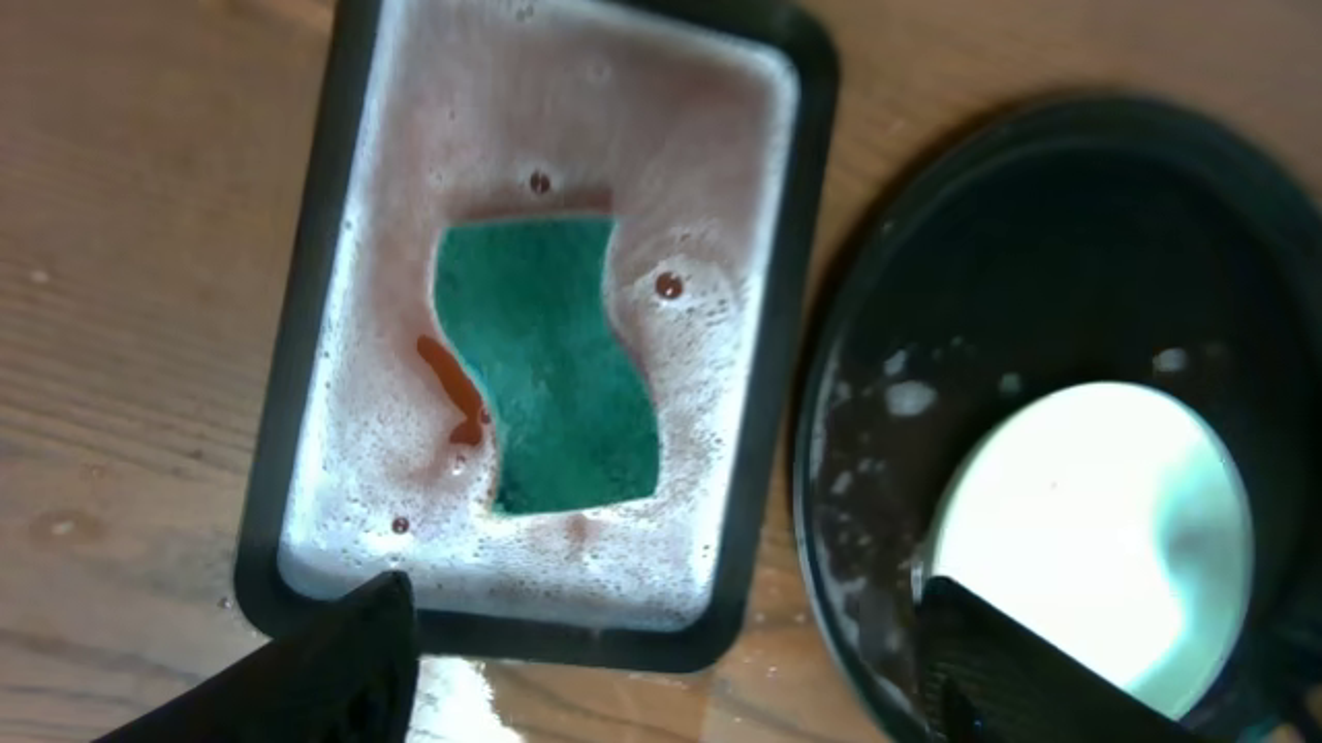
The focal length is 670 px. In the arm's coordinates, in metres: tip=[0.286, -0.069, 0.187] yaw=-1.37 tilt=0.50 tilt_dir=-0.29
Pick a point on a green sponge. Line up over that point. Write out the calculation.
Green sponge: pixel (548, 360)
Going straight down, the gripper lands at: (552, 451)
Error right in the image ≈ -0.002 m
Error up in the image ≈ 0.035 m
Image right, in the arm's axes = (cos(yaw), sin(yaw)) = (cos(-1.37), sin(-1.37)) = (0.199, -0.980)
Image up, in the arm's axes = (-sin(yaw), cos(yaw)) = (0.980, 0.199)
Move = error right * image right + error up * image up = -0.002 * (0.199, -0.980) + 0.035 * (0.980, 0.199) = (0.034, 0.009) m
New position = tip + move = (0.286, -0.069) + (0.034, 0.009) = (0.320, -0.060) m
Distance to move = sqrt(0.034^2 + 0.009^2) = 0.035 m
Already lined up (within 0.02 m)? 0.035 >= 0.02, so no
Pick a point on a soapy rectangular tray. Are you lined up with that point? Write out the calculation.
Soapy rectangular tray: pixel (806, 248)
Going straight down, the gripper lands at: (552, 451)
Error right in the image ≈ 0.114 m
Error up in the image ≈ 0.087 m
Image right, in the arm's axes = (cos(yaw), sin(yaw)) = (cos(-1.37), sin(-1.37)) = (0.199, -0.980)
Image up, in the arm's axes = (-sin(yaw), cos(yaw)) = (0.980, 0.199)
Move = error right * image right + error up * image up = 0.114 * (0.199, -0.980) + 0.087 * (0.980, 0.199) = (0.108, -0.094) m
New position = tip + move = (0.286, -0.069) + (0.108, -0.094) = (0.394, -0.163) m
Distance to move = sqrt(0.108^2 + (-0.094)^2) = 0.143 m
Lined up (within 0.02 m)? 0.143 >= 0.02, so no
